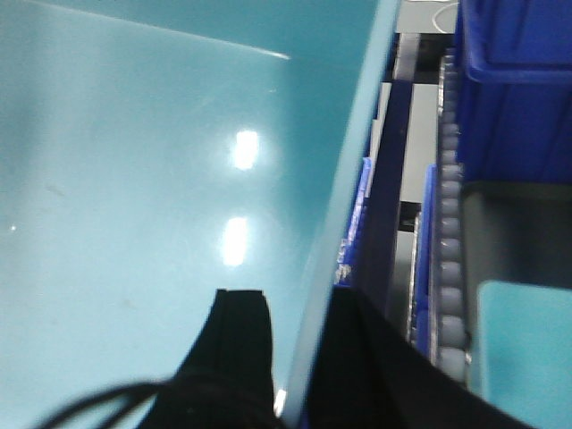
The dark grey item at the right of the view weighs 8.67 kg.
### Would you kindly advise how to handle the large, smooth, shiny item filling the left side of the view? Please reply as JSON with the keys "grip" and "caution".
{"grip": "hold it gently but firmly by its rim", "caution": "its surface looks smooth, so move slowly to avoid slipping"}

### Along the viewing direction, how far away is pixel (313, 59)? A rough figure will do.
9 inches.

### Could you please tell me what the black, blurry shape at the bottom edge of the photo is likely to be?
It is most likely part of the robot's or hand-held device's gripper.

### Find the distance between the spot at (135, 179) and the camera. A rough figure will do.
8 inches.

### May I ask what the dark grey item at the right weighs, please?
It weighs 8.67 kg.

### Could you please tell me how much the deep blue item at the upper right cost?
I'm sorry, but its price can't be told from the photo.

